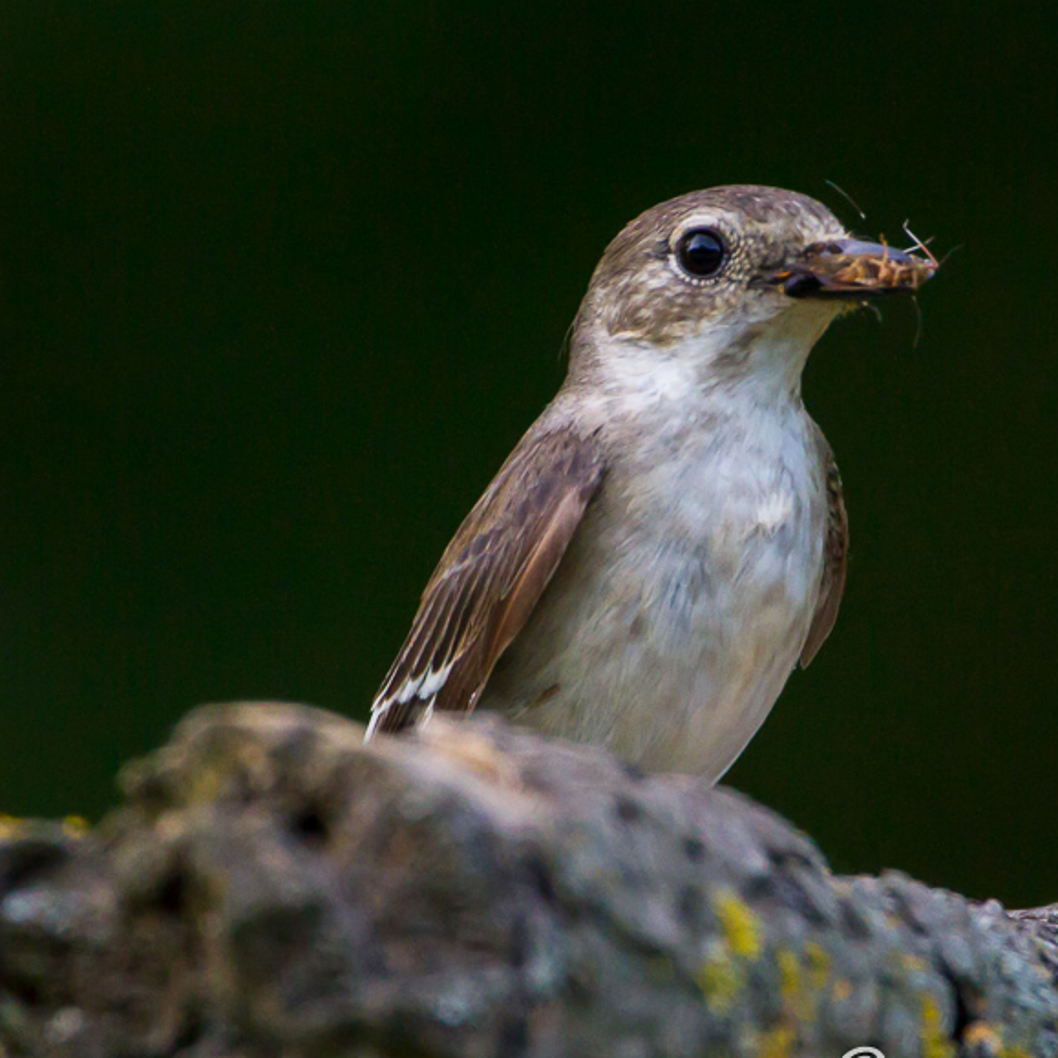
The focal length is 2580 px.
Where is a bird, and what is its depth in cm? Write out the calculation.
Pixel: (660, 496)
Edges: (541, 731), (812, 198)
Apparent size = sqrt((812 - 541)**2 + (731 - 198)**2) = 598 px
Actual size ~ 6.0 cm
Distance = focal length * actual size / apparent size = 2580 * 6.0 / 598 = 25.9 cm
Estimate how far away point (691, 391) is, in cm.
26.6
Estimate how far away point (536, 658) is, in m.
0.257
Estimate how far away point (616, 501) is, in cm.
25.7
